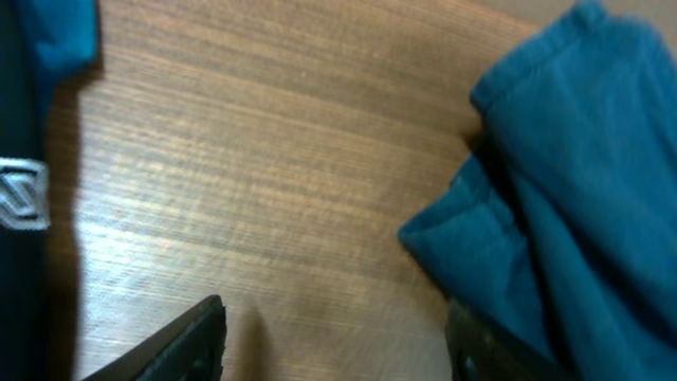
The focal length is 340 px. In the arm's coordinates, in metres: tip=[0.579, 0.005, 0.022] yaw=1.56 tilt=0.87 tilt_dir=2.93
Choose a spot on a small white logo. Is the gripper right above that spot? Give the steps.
Small white logo: at (24, 216)
Going straight down, the gripper lands at: (315, 317)
Offset right in the image ≈ -0.090 m
Offset up in the image ≈ 0.025 m
Image right, in the arm's axes = (cos(yaw), sin(yaw)) = (cos(1.56), sin(1.56)) = (0.011, 1.000)
Image up, in the arm's axes = (-sin(yaw), cos(yaw)) = (-1.000, 0.011)
Move = offset right · image right + offset up · image up = -0.090 · (0.011, 1.000) + 0.025 · (-1.000, 0.011) = (-0.026, -0.090) m
Target = tip + move = (0.579, 0.005) + (-0.026, -0.090) = (0.553, -0.085) m
Distance to move = √((-0.026)² + (-0.090)²) = 0.094 m
Lined up (within 0.02 m)? 0.094 ≥ 0.02, so no
